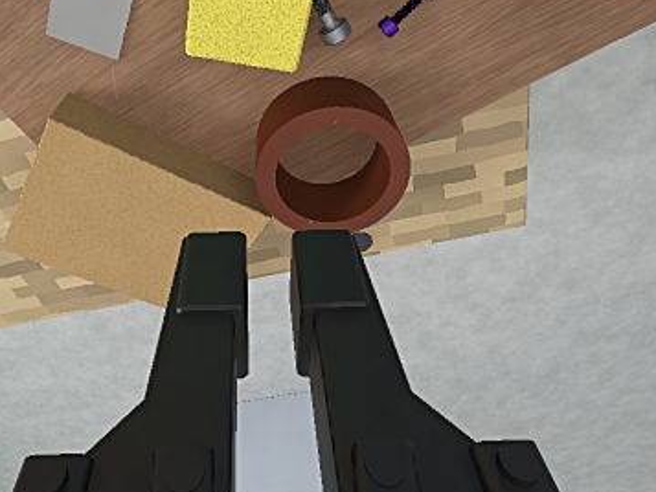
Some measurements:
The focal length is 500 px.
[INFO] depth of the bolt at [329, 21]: 293mm
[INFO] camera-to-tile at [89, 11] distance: 280mm
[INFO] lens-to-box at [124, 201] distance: 332mm
